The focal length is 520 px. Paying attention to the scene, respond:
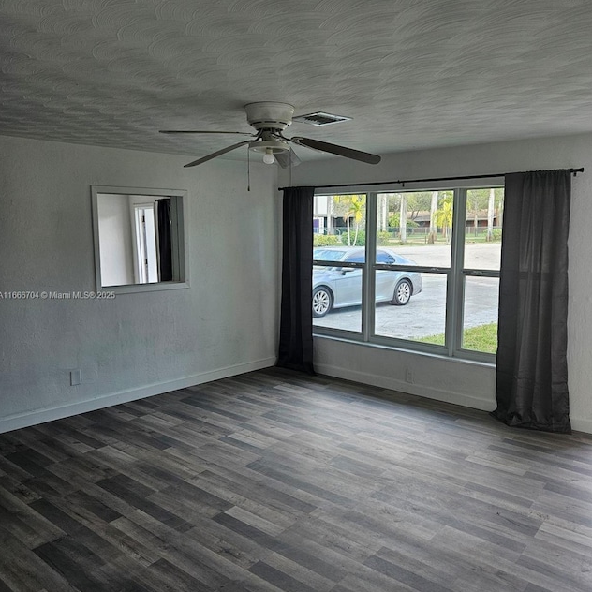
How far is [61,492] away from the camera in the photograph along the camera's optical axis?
130 inches

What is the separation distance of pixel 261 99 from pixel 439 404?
3278 mm

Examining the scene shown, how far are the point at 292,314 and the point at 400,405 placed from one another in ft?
5.67

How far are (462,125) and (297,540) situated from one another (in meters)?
2.94

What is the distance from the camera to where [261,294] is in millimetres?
6121

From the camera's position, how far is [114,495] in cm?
327

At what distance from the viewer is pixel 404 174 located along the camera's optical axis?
5078 millimetres

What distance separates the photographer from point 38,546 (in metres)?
2.74

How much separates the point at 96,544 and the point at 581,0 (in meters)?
3.19

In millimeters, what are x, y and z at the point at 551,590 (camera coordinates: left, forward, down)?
(-1171, 2398, 1352)

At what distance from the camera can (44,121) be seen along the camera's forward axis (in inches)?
140

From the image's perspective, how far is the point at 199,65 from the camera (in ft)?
7.67

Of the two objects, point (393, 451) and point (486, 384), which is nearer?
point (393, 451)

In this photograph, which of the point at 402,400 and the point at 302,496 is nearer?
the point at 302,496

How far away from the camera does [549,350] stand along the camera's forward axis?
4.26 meters

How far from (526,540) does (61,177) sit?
13.9 ft

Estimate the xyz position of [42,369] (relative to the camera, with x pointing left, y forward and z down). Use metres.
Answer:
(2.13, 4.40, 0.62)

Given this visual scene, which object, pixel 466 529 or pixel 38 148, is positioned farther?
pixel 38 148

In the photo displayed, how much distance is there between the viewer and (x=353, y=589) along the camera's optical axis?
7.91 ft

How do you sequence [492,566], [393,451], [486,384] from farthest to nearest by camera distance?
1. [486,384]
2. [393,451]
3. [492,566]

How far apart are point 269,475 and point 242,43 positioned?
104 inches

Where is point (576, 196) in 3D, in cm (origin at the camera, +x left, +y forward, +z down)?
(-222, 414, -79)

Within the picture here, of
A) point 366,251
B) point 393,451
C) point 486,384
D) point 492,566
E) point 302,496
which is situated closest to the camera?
point 492,566
